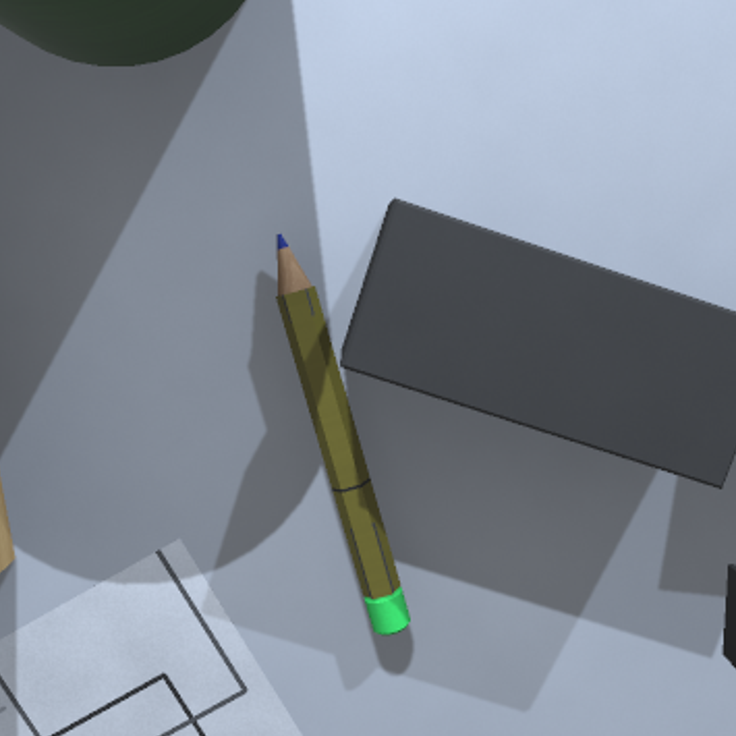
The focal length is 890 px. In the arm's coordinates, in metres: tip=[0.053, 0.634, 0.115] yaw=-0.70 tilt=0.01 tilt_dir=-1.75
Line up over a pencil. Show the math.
Pencil: at (341, 444)
Spot straight below the gripper: (349, 453)
Gap right in the picture ≈ -0.003 m
Gap up in the picture ≈ 0.002 m
Picture right, in the arm's axes = (cos(yaw), sin(yaw)) = (cos(-0.70), sin(-0.70)) = (0.765, -0.644)
Picture up, in the arm's axes = (-sin(yaw), cos(yaw)) = (0.644, 0.765)
Move = gap right × picture right + gap up × picture up = -0.003 × (0.765, -0.644) + 0.002 × (0.644, 0.765) = (-0.001, 0.003) m
New position = tip + move = (0.053, 0.634) + (-0.001, 0.003) = (0.052, 0.637) m
Length of the move = √((-0.001)² + 0.003²) = 0.003 m
Already lined up (within 0.02 m)? 0.003 < 0.02, so yes
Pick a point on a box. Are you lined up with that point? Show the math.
Box: at (556, 345)
Spot straight below the gripper: (349, 453)
Gap right in the picture ≈ 0.044 m
Gap up in the picture ≈ 0.029 m
Picture right, in the arm's axes = (cos(yaw), sin(yaw)) = (cos(-0.70), sin(-0.70)) = (0.765, -0.644)
Picture up, in the arm's axes = (-sin(yaw), cos(yaw)) = (0.644, 0.765)
Move = gap right × picture right + gap up × picture up = 0.044 × (0.765, -0.644) + 0.029 × (0.644, 0.765) = (0.052, -0.006) m
New position = tip + move = (0.053, 0.634) + (0.052, -0.006) = (0.105, 0.628) m
Length of the move = √(0.052² + (-0.006)²) = 0.052 m
Lined up (within 0.02 m)? 0.052 ≥ 0.02, so no
